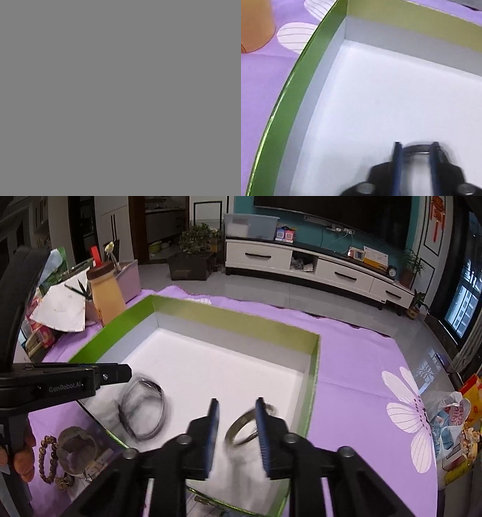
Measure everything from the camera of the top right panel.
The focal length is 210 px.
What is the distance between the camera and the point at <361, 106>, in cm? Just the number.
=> 20.7
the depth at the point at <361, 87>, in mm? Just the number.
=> 219
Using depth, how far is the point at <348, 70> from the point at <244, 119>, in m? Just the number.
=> 0.123
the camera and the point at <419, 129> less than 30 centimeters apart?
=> yep
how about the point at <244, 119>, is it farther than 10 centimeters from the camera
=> yep
